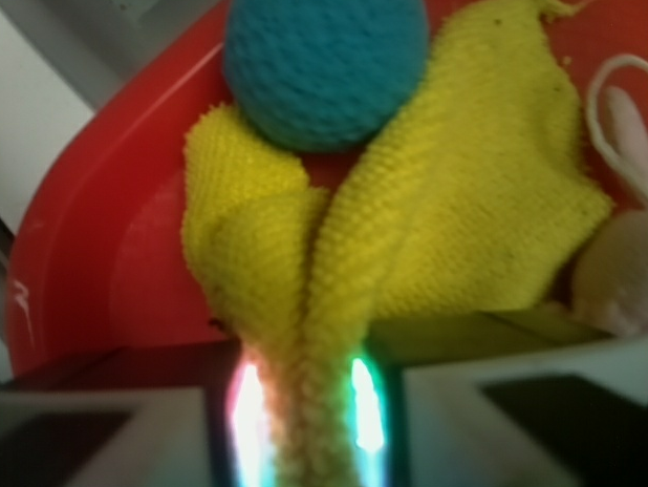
[request] Estimate how far from the lens the spot at pixel 418,76 is.
a. 2.9 in
b. 1.9 in
[reply] a
[request] camera to the spot at pixel 459,297 distance pls
a. 1.0 in
b. 1.8 in
c. 0.6 in
d. 3.1 in
[reply] d
[request] i need the depth for the spot at pixel 71,242
a. 6.2 in
b. 1.5 in
c. 3.1 in
[reply] c
[request] Give the depth of the spot at pixel 167,244 relative to the camera.
a. 3.6 in
b. 2.5 in
[reply] a
[request] I'd like the distance from the camera to the spot at pixel 186,157.
a. 2.0 in
b. 3.4 in
[reply] b
[request] I'd like the distance from the camera to the spot at pixel 447,7.
a. 1.0 in
b. 0.5 in
c. 3.7 in
d. 2.0 in
[reply] c
